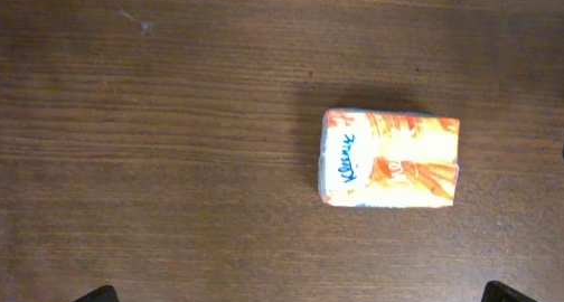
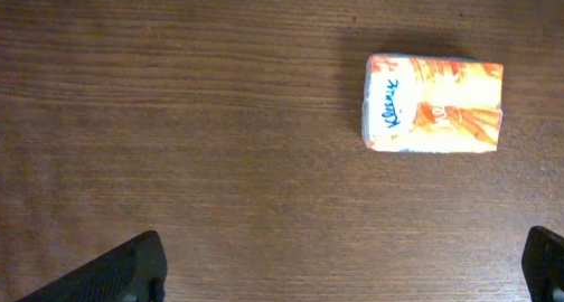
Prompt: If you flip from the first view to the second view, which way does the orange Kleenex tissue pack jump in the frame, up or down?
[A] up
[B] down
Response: A

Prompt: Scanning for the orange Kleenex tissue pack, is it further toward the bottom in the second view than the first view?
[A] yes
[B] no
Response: B

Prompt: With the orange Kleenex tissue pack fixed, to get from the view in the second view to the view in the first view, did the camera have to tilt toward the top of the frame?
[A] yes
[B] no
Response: A

